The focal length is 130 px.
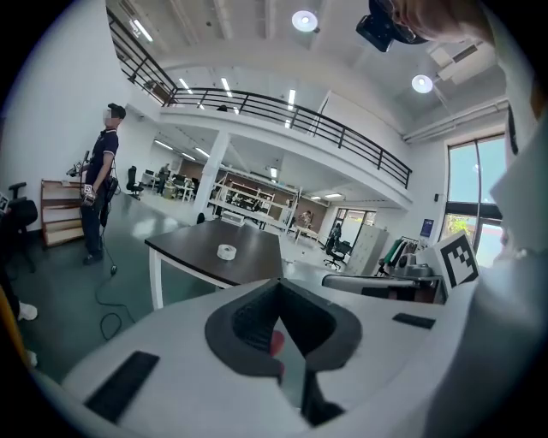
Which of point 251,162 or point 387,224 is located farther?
point 251,162

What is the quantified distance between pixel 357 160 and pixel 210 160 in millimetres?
3587

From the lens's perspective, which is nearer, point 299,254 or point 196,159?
point 299,254

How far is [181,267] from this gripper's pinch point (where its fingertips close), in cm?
70.6

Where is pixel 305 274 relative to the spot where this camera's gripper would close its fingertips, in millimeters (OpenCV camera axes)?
(741, 1442, 3104)

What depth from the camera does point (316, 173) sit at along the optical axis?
4096 millimetres

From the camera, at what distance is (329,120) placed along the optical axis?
2.87 m

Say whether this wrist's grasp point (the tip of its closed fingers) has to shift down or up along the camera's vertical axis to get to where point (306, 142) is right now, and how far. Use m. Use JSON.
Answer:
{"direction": "up", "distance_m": 1.774}

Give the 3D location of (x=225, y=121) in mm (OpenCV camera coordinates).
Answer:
(-1257, -2360, 2645)

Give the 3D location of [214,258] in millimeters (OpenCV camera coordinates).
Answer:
(-365, 242, 699)

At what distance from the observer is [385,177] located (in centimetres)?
287.3

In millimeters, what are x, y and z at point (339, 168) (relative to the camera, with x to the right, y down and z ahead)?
(1518, -1203, 2856)

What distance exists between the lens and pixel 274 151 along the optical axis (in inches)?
153.18

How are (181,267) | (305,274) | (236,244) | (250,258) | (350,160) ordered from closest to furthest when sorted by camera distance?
(181,267) → (250,258) → (236,244) → (350,160) → (305,274)

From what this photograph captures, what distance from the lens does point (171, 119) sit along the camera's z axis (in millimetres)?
2555

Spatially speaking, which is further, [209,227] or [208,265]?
[209,227]

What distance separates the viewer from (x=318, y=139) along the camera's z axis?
2.69 meters

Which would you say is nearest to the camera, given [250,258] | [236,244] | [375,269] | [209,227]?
[250,258]

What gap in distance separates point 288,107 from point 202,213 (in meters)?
3.59

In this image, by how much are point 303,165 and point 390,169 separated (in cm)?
279.0

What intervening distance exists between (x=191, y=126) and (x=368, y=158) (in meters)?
4.96

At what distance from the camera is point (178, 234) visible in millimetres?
769

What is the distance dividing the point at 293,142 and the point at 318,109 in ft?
11.51

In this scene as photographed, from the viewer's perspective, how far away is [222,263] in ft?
2.23

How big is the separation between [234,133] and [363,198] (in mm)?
5466

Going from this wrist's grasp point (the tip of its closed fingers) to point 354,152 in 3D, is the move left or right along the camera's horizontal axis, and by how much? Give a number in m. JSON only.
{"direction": "right", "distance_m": 2.114}

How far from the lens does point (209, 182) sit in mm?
2771
